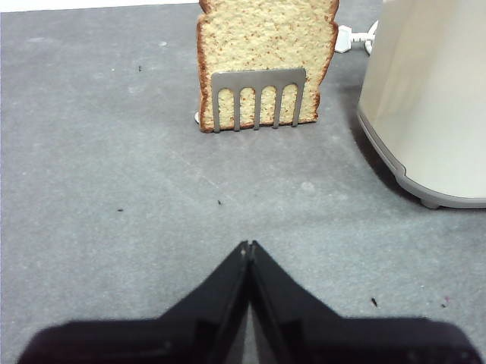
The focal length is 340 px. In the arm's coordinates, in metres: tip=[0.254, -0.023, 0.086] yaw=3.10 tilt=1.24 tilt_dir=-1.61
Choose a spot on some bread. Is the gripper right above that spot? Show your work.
Bread: at (244, 34)
Going straight down, the gripper lands at: (248, 345)
Error right in the picture ≈ -0.004 m
Error up in the picture ≈ 0.187 m
Picture right, in the arm's axes = (cos(yaw), sin(yaw)) = (cos(3.10), sin(3.10)) = (-0.999, 0.042)
Picture up, in the arm's axes = (-sin(yaw), cos(yaw)) = (-0.042, -0.999)
Move = error right * picture right + error up * picture up = -0.004 * (-0.999, 0.042) + 0.187 * (-0.042, -0.999) = (-0.004, -0.187) m
Target = tip + move = (0.254, -0.023) + (-0.004, -0.187) = (0.250, -0.210) m
Distance to move = sqrt((-0.004)^2 + (-0.187)^2) = 0.187 m
Lined up (within 0.02 m)? 0.187 >= 0.02, so no
